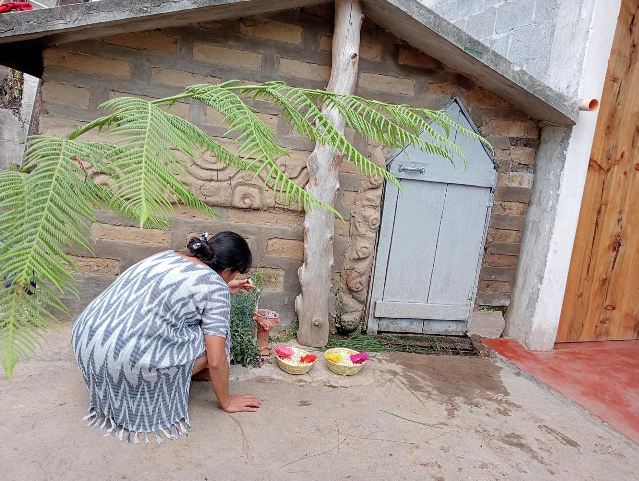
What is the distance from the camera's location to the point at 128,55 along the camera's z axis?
302cm

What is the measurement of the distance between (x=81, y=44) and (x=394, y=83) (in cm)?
224

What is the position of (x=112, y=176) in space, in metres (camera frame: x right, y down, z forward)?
(-0.42, -0.13, 0.90)

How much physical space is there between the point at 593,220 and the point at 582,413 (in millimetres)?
1706

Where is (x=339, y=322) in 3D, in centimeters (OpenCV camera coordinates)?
(17, 68, 368)

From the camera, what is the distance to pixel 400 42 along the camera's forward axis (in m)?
3.41

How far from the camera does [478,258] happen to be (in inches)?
152

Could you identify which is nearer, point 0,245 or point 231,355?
point 0,245

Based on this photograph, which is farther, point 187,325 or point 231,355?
point 231,355

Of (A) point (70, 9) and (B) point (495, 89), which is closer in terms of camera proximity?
(A) point (70, 9)

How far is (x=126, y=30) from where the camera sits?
291 cm

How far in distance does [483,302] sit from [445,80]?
1.95m

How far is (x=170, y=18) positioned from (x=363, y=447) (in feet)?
9.20

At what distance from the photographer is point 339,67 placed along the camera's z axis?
313cm

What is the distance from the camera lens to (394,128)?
4.07ft

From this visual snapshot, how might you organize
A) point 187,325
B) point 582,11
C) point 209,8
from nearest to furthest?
point 187,325
point 209,8
point 582,11

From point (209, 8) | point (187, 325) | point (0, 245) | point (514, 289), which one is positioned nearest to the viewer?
point (0, 245)

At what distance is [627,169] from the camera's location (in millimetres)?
3817

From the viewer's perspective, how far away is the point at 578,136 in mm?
3479

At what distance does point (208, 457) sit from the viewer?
6.80 ft

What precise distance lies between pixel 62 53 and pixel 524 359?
13.4 ft

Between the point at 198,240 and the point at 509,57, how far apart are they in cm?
341

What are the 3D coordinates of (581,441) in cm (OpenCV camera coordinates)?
(152, 117, 258)
